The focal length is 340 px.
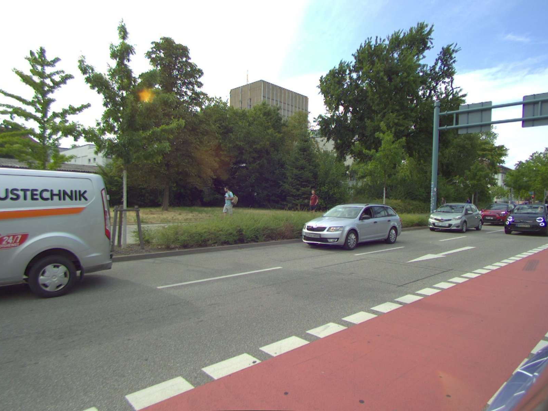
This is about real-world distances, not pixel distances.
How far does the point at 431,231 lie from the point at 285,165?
17.5m

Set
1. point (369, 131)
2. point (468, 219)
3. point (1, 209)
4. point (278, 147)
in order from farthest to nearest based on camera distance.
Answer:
point (278, 147)
point (369, 131)
point (468, 219)
point (1, 209)

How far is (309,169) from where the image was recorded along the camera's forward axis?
97.9 feet

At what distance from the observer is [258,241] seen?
11511 mm

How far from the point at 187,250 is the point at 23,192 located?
5079mm

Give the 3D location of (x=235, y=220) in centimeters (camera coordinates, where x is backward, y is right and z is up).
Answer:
(-1179, -135, -48)

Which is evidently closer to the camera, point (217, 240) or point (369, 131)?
point (217, 240)

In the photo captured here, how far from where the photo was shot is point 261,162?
3163 cm

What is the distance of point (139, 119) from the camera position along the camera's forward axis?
843 cm

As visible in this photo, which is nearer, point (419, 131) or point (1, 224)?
point (1, 224)

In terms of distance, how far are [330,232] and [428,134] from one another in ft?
91.6

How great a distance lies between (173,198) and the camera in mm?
29820

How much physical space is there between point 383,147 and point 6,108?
18217mm

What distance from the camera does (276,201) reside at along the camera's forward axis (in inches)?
1304

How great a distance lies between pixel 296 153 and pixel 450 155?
2454cm

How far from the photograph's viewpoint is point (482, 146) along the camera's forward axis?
47.9m

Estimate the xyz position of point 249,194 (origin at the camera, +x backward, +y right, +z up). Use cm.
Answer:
(-3524, -254, 112)

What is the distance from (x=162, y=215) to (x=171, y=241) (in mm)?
8625

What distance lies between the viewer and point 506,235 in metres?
16.1

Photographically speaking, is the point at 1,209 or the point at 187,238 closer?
the point at 1,209

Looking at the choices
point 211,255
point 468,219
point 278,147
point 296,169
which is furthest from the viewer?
point 278,147

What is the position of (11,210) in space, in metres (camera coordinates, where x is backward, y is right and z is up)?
(-4.78, -3.85, -0.07)

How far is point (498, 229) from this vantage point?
1869 centimetres
